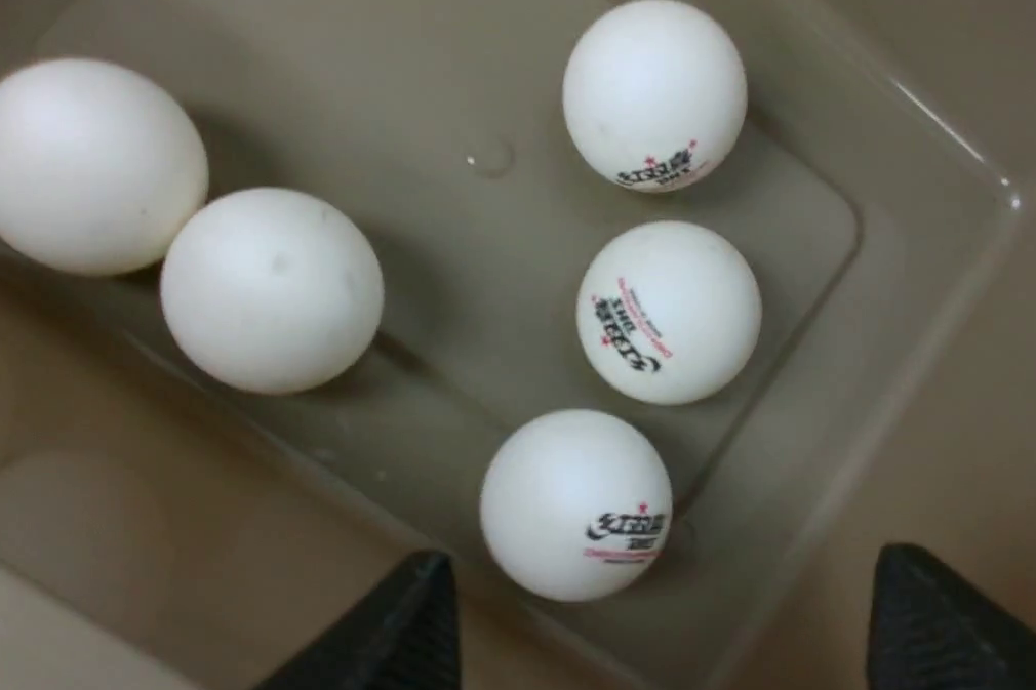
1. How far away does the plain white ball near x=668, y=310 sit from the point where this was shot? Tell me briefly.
The plain white ball near x=668, y=310 appears at a camera distance of 17.8 cm.
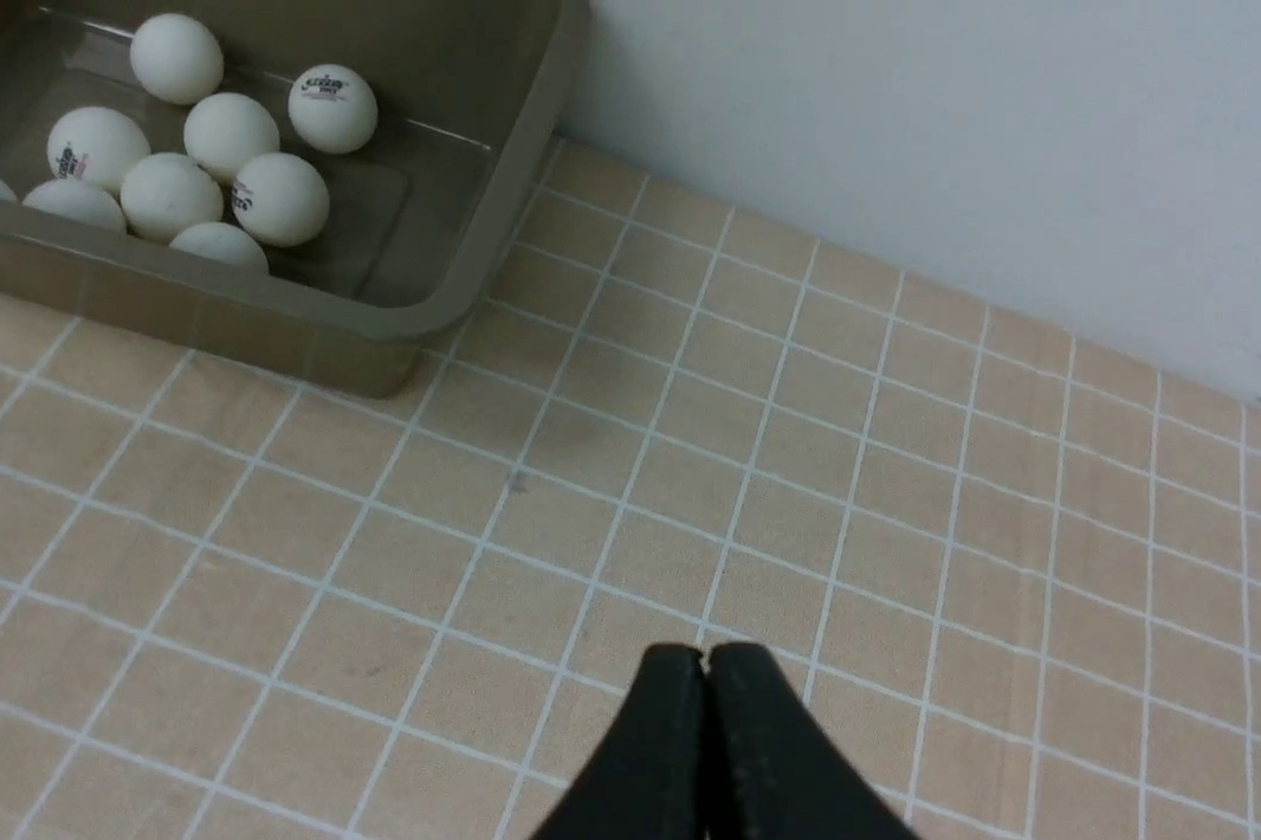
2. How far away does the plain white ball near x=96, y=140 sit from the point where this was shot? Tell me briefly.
The plain white ball near x=96, y=140 appears at a camera distance of 44.7 cm.
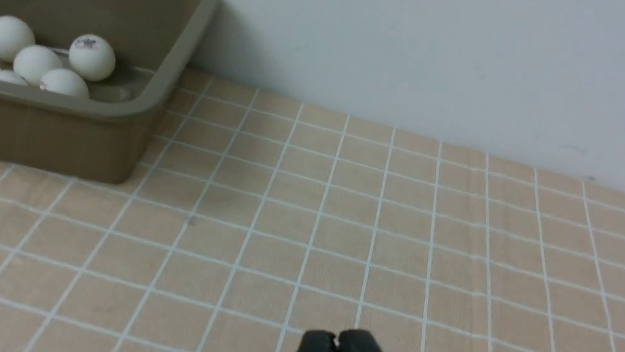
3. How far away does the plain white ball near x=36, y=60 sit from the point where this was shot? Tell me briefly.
The plain white ball near x=36, y=60 appears at a camera distance of 49.4 cm.
